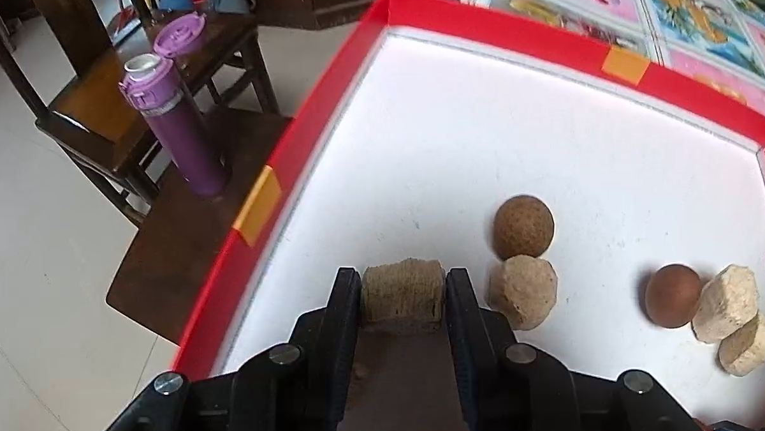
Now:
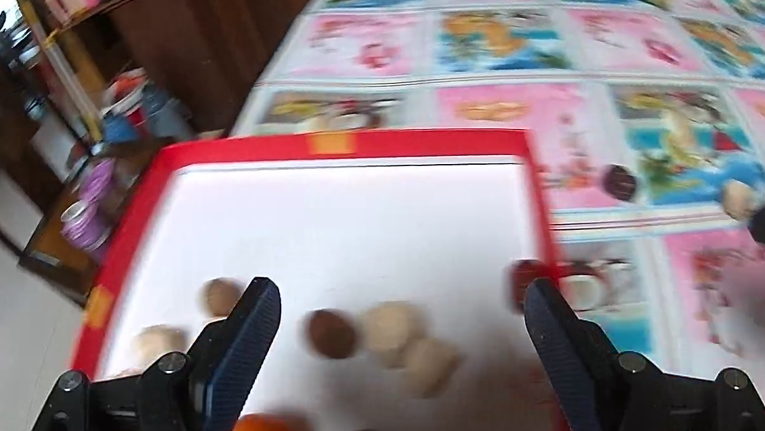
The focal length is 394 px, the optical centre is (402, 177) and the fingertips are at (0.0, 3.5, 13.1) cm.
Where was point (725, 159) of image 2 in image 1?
out of view
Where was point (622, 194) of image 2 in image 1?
out of view
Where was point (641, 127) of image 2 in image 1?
out of view
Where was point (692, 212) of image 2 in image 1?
out of view
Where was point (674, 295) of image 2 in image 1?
out of view
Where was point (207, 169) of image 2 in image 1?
[429, 40]
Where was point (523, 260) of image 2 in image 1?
out of view
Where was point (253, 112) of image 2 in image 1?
out of view
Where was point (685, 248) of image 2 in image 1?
out of view
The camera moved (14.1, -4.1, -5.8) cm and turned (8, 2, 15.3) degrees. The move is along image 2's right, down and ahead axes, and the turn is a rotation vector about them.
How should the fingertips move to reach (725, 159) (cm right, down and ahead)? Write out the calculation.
Same point in image 1: out of view, so can't triangulate
Estimated depth ≈ 22.5 cm
Right of the camera ≈ 24.6 cm
Down from the camera ≈ -1.4 cm
Offset = (right, down, depth) − fingertips = (24.6, -1.4, 22.5) − (0.0, 3.5, 13.1) = (24.6, -4.9, 9.4) cm
Between the fingers? no
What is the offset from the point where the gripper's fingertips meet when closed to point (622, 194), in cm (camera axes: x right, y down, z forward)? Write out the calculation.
Same point in image 1: out of view, so can't triangulate
Estimated depth ≈ 22.4 cm
Right of the camera ≈ 14.1 cm
Down from the camera ≈ 1.1 cm
Offset = (right, down, depth) − fingertips = (14.1, 1.1, 22.4) − (0.0, 3.5, 13.1) = (14.1, -2.4, 9.3) cm
Between the fingers? no
